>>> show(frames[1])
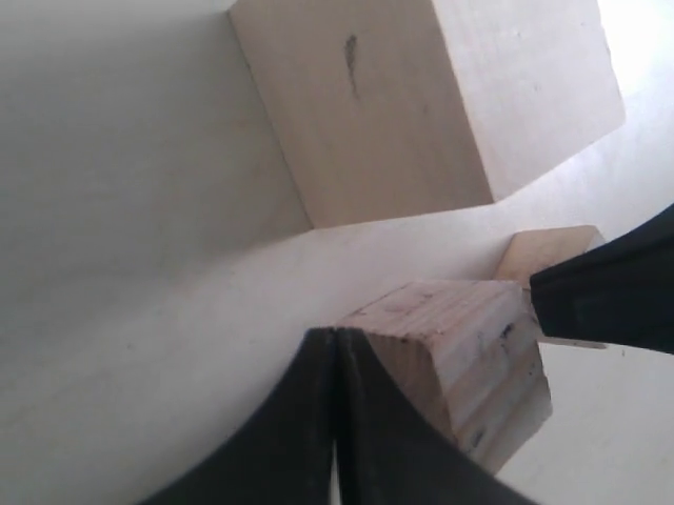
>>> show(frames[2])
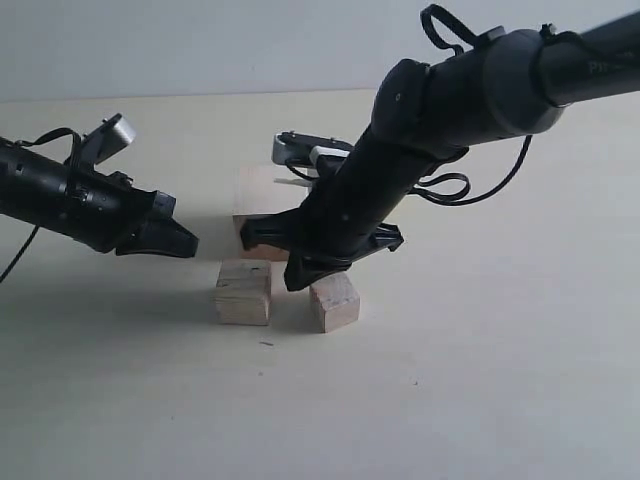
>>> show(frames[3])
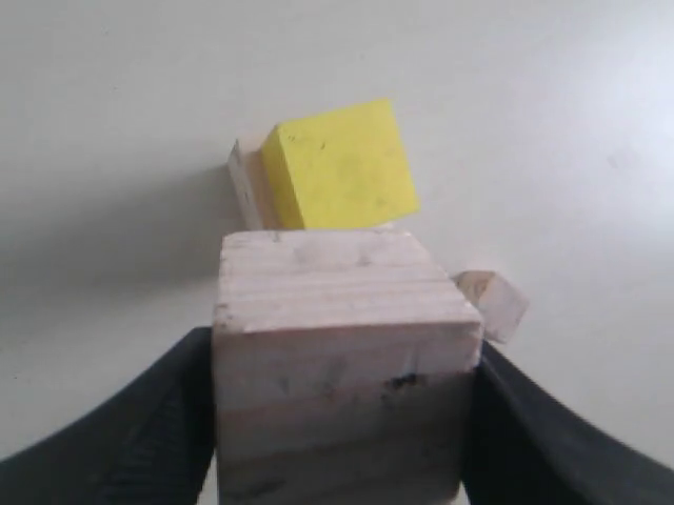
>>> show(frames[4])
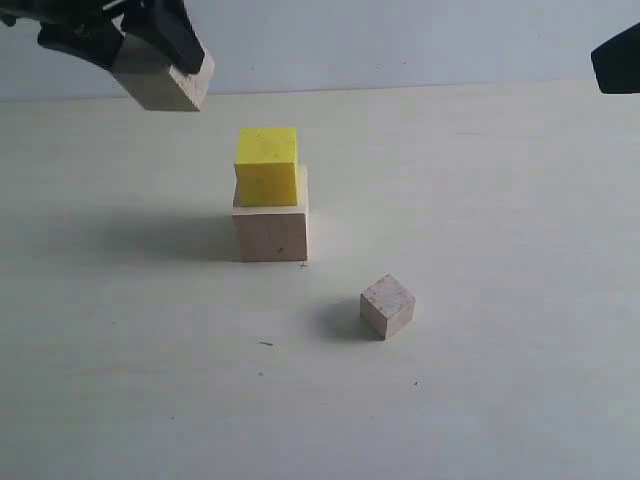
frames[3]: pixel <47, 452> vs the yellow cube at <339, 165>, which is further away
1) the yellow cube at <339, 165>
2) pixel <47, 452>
1) the yellow cube at <339, 165>
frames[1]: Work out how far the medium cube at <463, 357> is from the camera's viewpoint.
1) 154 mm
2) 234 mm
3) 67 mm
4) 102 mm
1) 154 mm
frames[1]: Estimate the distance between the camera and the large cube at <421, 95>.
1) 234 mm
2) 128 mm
2) 128 mm
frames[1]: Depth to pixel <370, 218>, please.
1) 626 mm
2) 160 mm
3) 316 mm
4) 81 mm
2) 160 mm
